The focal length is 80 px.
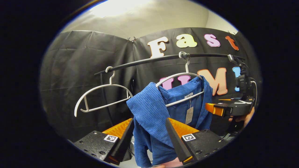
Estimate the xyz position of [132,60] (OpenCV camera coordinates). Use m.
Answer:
(-0.235, -0.385, 0.972)

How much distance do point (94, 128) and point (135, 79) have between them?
2.560 feet

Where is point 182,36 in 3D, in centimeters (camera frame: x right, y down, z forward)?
(40.3, -67.6, 66.5)

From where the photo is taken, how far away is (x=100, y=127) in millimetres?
451

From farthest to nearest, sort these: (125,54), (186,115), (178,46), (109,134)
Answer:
(125,54), (178,46), (186,115), (109,134)

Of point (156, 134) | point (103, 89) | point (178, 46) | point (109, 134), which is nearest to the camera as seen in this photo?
point (109, 134)

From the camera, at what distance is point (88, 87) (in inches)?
18.96

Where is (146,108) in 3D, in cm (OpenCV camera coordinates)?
(-0.5, 5.0, 13.7)

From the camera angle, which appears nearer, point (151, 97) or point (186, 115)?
point (151, 97)

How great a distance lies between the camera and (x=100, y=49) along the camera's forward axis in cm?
62.6

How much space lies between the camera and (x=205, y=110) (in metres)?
0.235

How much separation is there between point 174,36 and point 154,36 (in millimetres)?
329

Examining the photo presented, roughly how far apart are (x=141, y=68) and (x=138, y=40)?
2.122 ft

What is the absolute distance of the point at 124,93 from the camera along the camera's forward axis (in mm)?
772

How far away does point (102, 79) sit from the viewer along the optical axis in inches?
13.30

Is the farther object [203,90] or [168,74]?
[168,74]

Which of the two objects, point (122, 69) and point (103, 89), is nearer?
point (103, 89)

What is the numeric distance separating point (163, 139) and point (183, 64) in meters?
0.715

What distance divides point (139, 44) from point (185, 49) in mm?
732

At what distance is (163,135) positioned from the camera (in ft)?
0.377

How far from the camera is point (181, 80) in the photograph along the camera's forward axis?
2.082ft

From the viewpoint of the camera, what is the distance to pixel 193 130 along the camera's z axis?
0.075 m

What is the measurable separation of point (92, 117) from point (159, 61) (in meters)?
0.919
